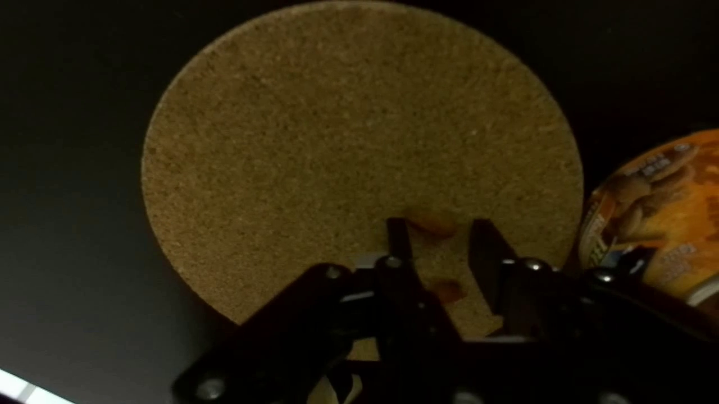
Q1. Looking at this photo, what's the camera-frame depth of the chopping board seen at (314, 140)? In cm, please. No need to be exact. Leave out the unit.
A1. 15

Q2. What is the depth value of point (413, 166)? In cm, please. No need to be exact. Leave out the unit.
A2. 15

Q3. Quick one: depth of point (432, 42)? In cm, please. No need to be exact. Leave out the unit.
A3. 13

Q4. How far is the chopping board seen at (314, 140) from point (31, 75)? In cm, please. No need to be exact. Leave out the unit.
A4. 10

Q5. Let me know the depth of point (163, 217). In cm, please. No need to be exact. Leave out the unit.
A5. 18

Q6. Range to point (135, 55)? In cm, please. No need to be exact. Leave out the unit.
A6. 14

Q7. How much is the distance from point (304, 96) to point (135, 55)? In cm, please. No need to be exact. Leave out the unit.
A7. 6

